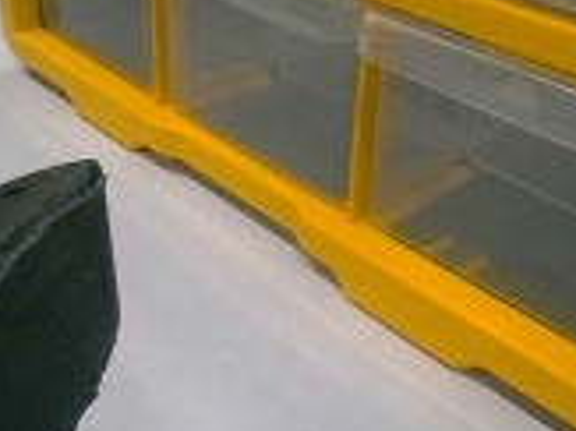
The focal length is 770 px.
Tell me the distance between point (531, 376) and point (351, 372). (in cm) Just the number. 5.7
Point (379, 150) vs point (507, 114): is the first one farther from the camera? yes
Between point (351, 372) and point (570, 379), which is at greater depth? point (351, 372)
